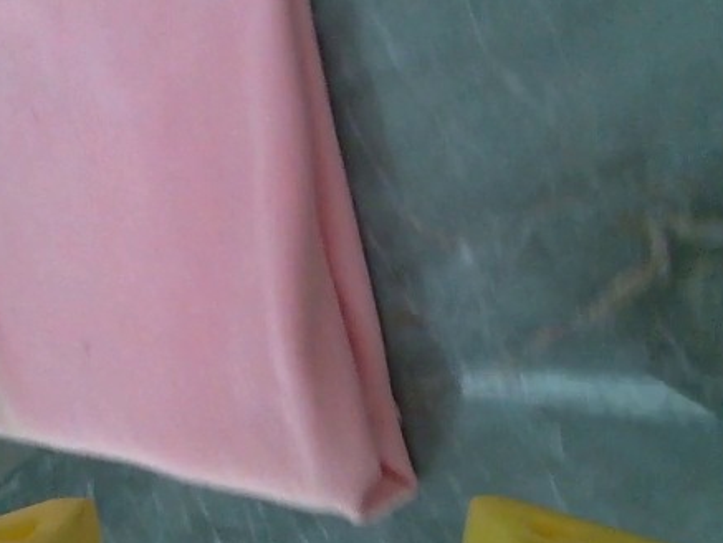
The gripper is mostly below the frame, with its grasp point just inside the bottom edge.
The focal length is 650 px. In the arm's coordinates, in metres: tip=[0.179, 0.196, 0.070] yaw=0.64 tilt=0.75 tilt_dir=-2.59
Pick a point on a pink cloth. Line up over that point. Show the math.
Pink cloth: at (118, 126)
Going straight down, the gripper lands at: (470, 374)
Error right in the image ≈ -0.097 m
Error up in the image ≈ 0.042 m
Image right, in the arm's axes = (cos(yaw), sin(yaw)) = (cos(0.64), sin(0.64)) = (0.802, 0.597)
Image up, in the arm's axes = (-sin(yaw), cos(yaw)) = (-0.597, 0.802)
Move = error right · image right + error up · image up = -0.097 · (0.802, 0.597) + 0.042 · (-0.597, 0.802) = (-0.103, -0.024) m
Target = tip + move = (0.179, 0.196) + (-0.103, -0.024) = (0.076, 0.172) m
Length of the move = √((-0.103)² + (-0.024)²) = 0.106 m
Lined up before the move (within 0.02 m)? 0.106 ≥ 0.02, so no
